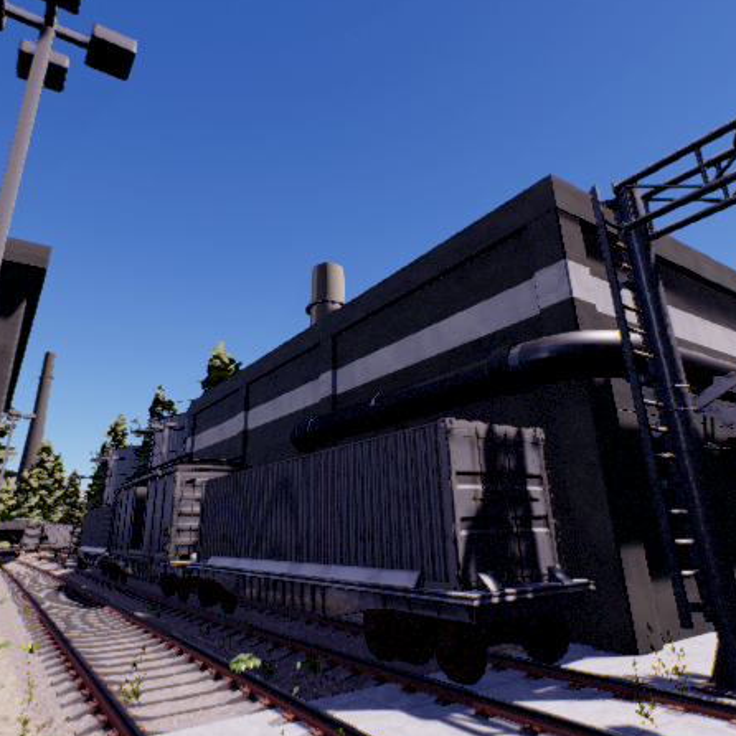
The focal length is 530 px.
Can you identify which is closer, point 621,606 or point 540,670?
point 540,670

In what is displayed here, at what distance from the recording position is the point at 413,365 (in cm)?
1755

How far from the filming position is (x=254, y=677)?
28.9 feet

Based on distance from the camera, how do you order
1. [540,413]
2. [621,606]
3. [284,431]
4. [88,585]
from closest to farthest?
1. [621,606]
2. [540,413]
3. [284,431]
4. [88,585]

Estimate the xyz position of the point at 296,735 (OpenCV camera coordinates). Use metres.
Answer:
(-0.91, 4.61, 6.99)

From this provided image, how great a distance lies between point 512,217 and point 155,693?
43.6 feet

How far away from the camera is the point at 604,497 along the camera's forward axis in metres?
11.4

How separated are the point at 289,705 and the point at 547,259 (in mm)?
10923

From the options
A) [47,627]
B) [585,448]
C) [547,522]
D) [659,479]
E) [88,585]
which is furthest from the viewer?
[88,585]

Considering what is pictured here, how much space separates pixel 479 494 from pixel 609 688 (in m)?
3.31

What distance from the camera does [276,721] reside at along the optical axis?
7415 millimetres

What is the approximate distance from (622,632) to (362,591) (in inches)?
207

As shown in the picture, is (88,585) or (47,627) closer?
(47,627)

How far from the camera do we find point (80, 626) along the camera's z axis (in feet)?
50.4

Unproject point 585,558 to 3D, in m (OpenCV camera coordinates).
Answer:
(4.61, 4.00, 11.61)

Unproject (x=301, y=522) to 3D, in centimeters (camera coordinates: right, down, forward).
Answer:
(-156, 357, 1262)

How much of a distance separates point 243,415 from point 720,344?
21605 millimetres

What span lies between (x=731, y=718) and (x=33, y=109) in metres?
12.4

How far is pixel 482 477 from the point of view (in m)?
9.26

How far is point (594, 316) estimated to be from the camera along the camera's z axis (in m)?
13.0

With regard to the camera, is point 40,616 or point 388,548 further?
point 40,616

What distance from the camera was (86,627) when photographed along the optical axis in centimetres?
1529

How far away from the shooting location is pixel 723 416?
9408mm
